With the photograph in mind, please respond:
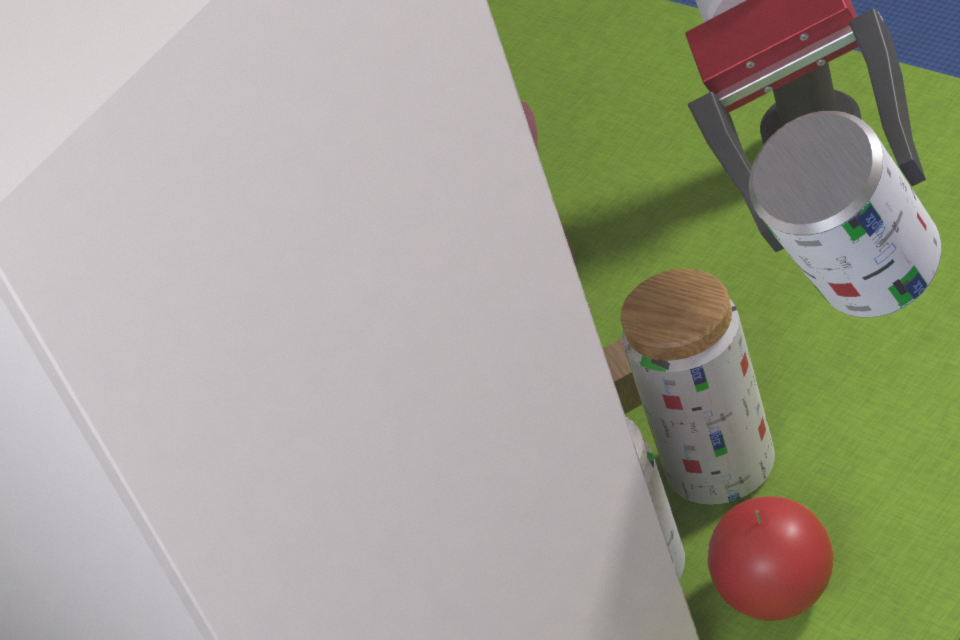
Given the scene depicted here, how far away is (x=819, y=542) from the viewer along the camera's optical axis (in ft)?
4.19

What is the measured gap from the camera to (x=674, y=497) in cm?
140.2

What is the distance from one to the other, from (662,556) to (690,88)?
1.912 ft

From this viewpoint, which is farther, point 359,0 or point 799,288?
point 799,288

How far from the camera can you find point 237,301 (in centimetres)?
87.2

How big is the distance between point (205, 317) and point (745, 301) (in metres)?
0.72

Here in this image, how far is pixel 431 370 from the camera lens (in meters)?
0.99

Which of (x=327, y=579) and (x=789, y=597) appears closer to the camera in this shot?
(x=327, y=579)

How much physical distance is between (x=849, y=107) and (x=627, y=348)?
1.169 feet

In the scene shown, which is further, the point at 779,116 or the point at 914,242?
the point at 779,116

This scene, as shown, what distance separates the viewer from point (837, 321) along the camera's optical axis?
1.47 metres

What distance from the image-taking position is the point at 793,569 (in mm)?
1265

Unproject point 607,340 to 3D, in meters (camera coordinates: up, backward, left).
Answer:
(-0.015, -1.521, -0.090)

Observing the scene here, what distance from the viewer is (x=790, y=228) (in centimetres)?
111.8

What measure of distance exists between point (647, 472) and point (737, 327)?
106mm

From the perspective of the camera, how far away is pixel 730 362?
130.7 centimetres

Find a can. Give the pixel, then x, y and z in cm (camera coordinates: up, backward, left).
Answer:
[845, 213], at (5.5, -110.6, -18.8)

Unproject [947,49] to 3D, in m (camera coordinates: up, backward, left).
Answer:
(0.359, -2.851, -0.621)
